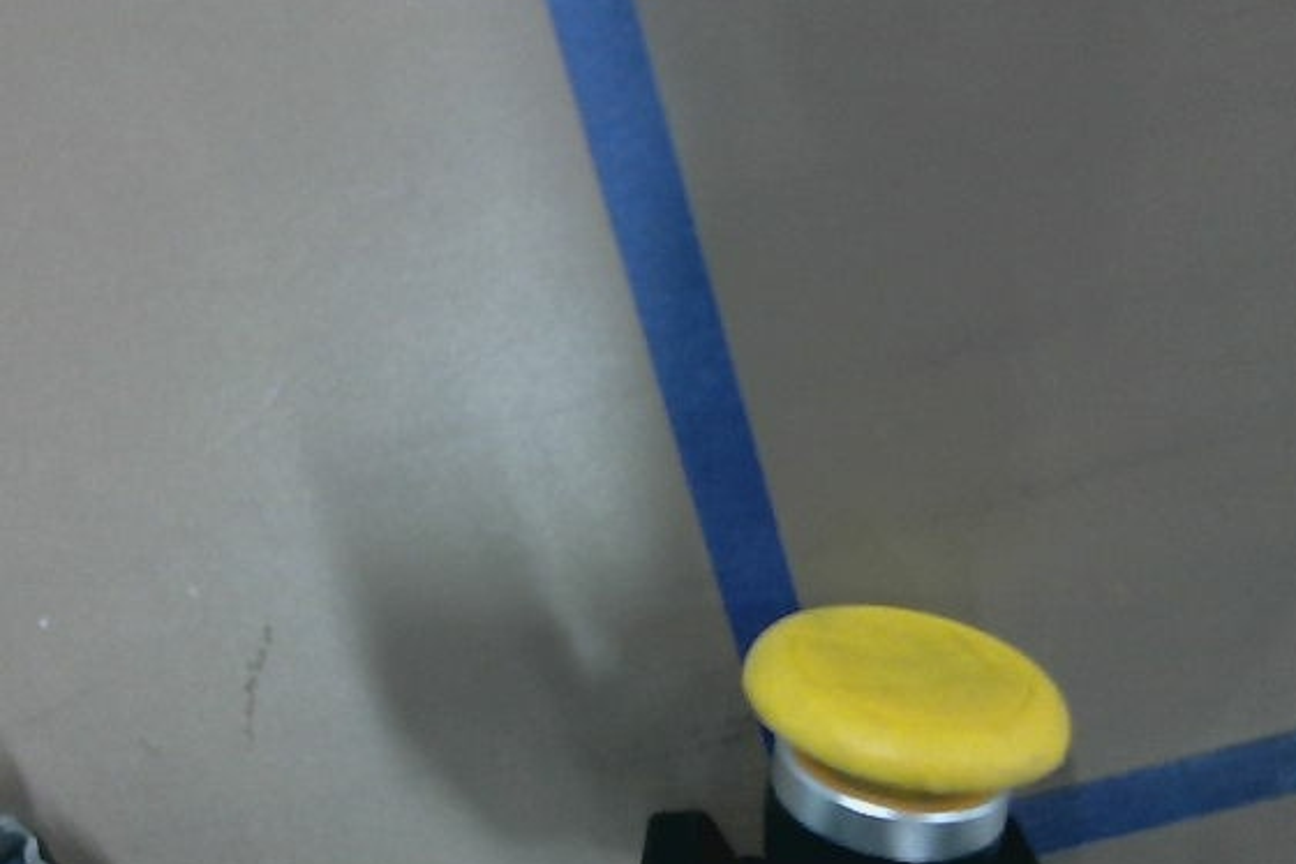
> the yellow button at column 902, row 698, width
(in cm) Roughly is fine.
4cm
